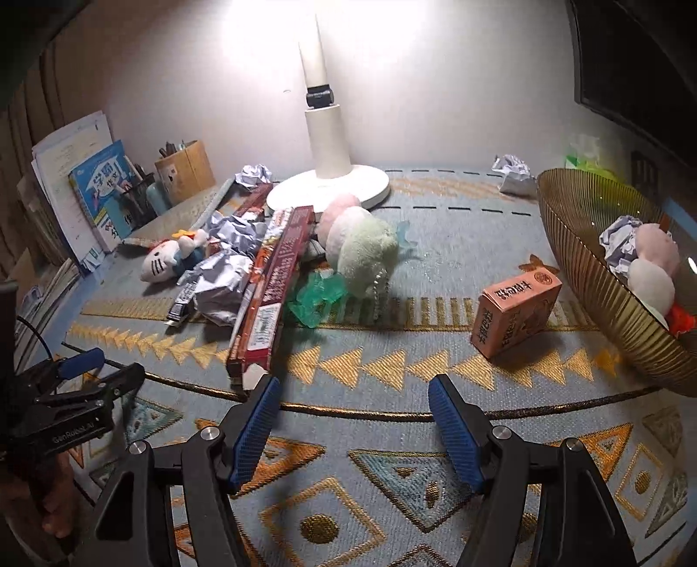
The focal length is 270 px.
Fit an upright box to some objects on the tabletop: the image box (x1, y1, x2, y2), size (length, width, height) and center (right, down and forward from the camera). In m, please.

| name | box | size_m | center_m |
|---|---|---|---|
| small orange box | [470, 268, 562, 359] | [0.057, 0.023, 0.042] | [0.100, 0.018, 0.137] |

